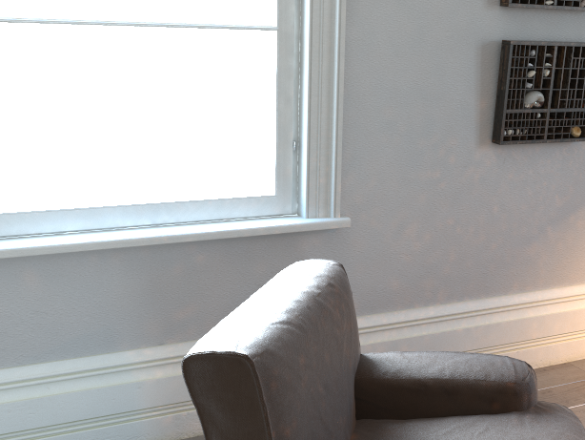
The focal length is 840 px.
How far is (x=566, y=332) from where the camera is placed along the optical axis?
3763 mm

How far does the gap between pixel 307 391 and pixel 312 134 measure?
4.25 feet

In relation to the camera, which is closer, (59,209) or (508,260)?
(59,209)

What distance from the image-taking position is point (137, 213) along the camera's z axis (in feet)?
9.65

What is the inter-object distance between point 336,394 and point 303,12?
4.72 feet

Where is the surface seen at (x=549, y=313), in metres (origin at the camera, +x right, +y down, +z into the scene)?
(1.15, 0.42, 3.71)

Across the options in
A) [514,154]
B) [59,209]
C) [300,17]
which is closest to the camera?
[59,209]

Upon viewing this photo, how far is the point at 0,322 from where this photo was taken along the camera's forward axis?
9.19 feet

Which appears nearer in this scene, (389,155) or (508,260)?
(389,155)

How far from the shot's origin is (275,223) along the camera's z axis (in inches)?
120

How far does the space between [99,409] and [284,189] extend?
1.00 meters

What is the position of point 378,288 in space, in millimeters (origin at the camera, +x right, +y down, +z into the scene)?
(344, 274, 3354)

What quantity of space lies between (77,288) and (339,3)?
52.3 inches

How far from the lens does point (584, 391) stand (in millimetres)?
3491

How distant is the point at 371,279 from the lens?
333cm

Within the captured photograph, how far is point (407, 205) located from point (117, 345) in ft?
3.99

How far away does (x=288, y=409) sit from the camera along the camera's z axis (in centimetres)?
189

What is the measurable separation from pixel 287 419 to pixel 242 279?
4.12ft

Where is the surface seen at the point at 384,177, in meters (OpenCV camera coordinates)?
(0.36, -0.17, 3.25)

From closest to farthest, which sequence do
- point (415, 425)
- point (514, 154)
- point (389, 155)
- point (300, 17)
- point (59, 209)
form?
1. point (415, 425)
2. point (59, 209)
3. point (300, 17)
4. point (389, 155)
5. point (514, 154)

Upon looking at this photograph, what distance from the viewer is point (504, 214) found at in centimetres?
353

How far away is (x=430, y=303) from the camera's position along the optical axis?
137 inches

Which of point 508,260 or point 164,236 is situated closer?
point 164,236
